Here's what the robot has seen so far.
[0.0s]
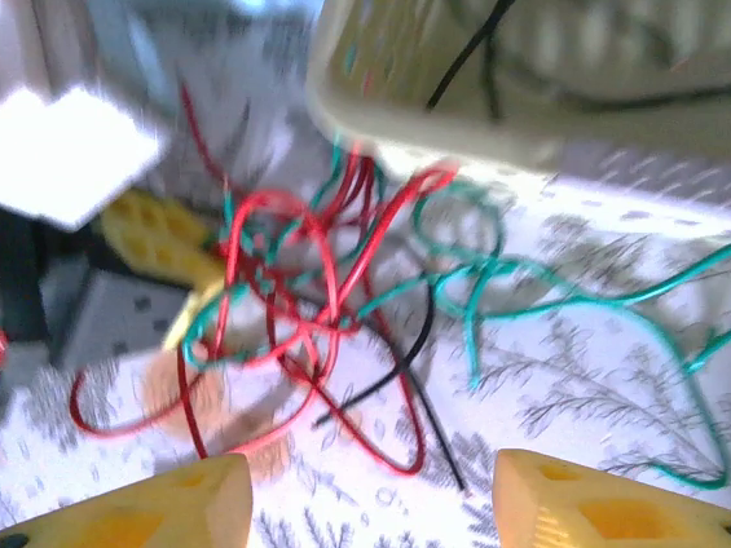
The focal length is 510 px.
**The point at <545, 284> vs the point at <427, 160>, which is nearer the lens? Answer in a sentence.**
The point at <427, 160> is closest.

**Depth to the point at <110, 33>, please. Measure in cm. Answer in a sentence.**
I'd say 10.9 cm.

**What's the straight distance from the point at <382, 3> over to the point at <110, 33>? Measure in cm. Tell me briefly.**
Roughly 7.9 cm in a straight line.

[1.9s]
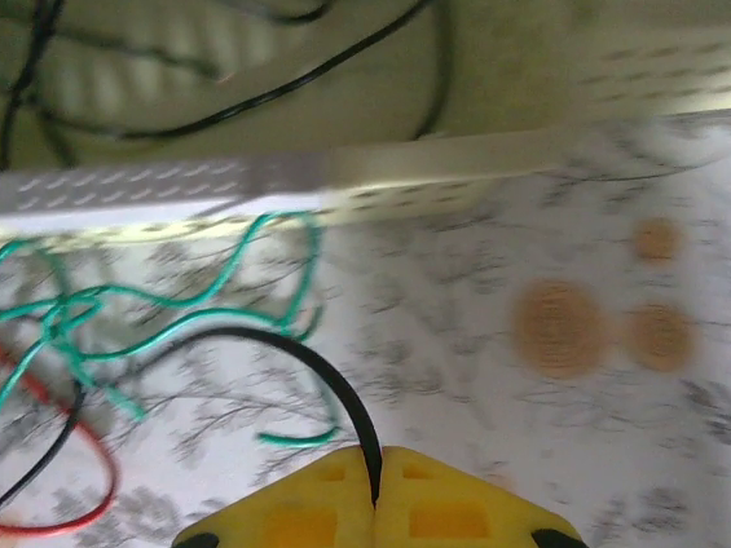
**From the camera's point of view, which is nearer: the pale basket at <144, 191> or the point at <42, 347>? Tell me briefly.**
Closer: the pale basket at <144, 191>

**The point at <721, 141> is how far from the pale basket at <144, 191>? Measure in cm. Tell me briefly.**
About 22.5 cm, straight-line.

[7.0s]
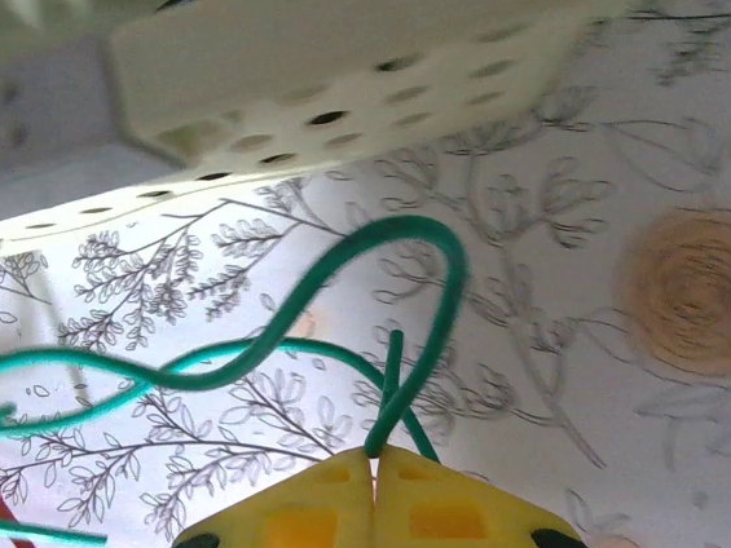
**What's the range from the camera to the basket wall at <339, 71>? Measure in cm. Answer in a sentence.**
I'd estimate 4.4 cm.

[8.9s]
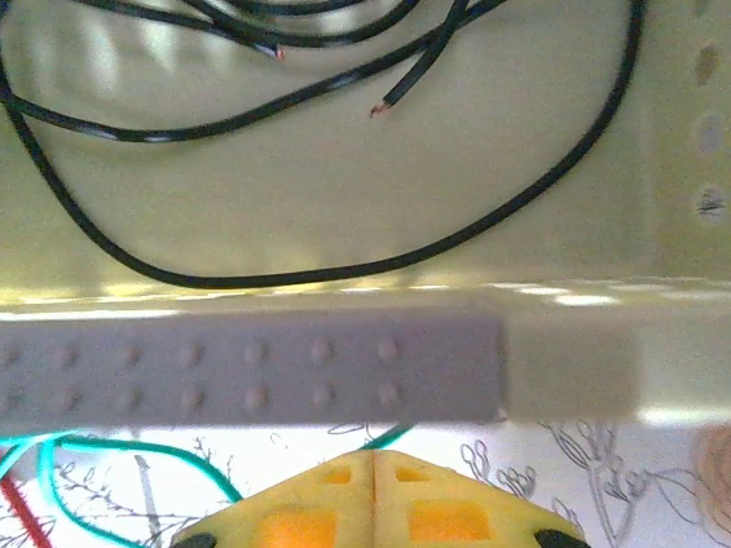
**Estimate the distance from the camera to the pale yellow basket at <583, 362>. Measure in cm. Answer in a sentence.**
The pale yellow basket at <583, 362> sits about 4.7 cm away.

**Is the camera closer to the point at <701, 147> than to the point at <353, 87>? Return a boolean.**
True

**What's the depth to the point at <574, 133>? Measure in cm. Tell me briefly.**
Approximately 12.7 cm.

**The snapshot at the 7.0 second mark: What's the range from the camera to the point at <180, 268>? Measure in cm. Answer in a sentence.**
Its depth is about 13.5 cm.

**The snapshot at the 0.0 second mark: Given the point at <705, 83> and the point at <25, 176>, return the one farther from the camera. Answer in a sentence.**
The point at <705, 83> is further away.

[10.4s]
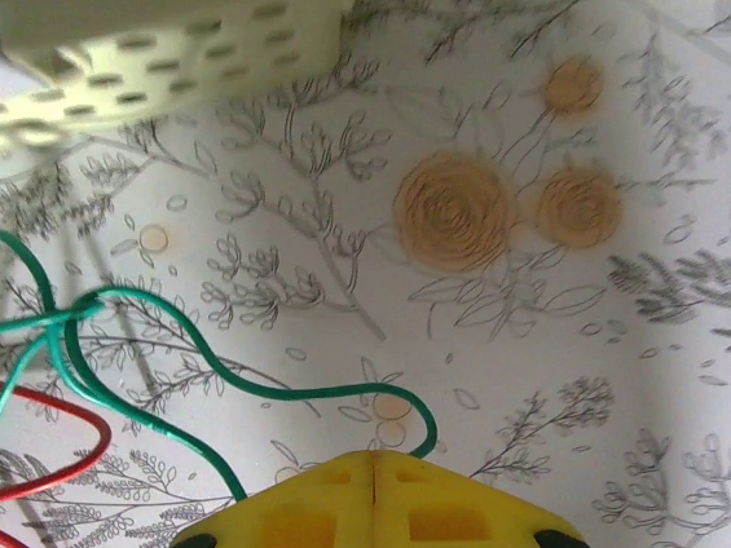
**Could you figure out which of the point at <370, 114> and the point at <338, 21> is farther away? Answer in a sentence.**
My answer is the point at <370, 114>.

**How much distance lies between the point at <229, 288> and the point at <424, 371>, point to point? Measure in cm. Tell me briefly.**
Best guess: 6.9 cm.

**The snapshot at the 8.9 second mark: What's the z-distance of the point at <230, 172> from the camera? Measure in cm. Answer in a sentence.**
Its depth is about 13.2 cm.

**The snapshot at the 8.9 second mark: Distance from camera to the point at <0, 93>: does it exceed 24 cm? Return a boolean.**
False

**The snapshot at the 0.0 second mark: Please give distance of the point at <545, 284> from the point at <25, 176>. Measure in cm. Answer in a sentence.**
The distance is about 16.5 cm.

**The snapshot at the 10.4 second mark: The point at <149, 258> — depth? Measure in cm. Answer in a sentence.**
The camera is 16.3 cm from the point at <149, 258>.

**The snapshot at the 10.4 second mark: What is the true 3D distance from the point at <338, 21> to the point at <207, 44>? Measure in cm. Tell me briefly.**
About 3.4 cm apart.

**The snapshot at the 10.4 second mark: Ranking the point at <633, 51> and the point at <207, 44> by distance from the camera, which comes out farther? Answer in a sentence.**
I'd go with the point at <633, 51>.

